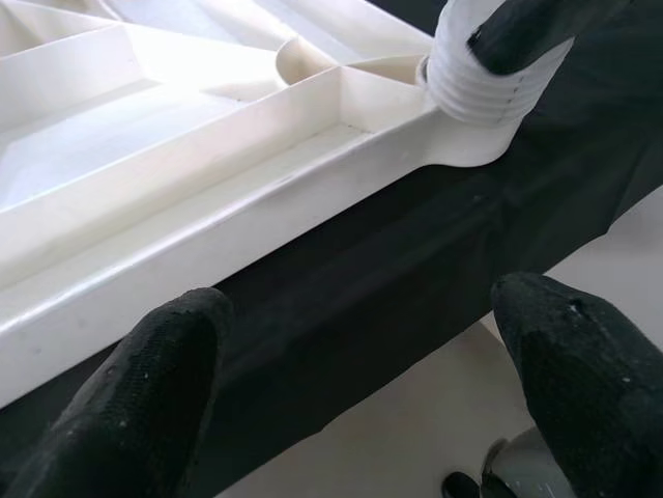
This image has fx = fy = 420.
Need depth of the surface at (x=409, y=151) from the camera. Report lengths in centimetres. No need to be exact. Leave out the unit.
21
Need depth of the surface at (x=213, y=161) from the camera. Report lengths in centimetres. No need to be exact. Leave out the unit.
20
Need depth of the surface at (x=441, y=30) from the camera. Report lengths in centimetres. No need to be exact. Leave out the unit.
17
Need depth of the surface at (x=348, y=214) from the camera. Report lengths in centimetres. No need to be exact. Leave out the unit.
21
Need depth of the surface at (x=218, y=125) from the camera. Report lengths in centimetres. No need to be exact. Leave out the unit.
19
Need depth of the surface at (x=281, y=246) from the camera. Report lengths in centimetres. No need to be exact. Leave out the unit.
20
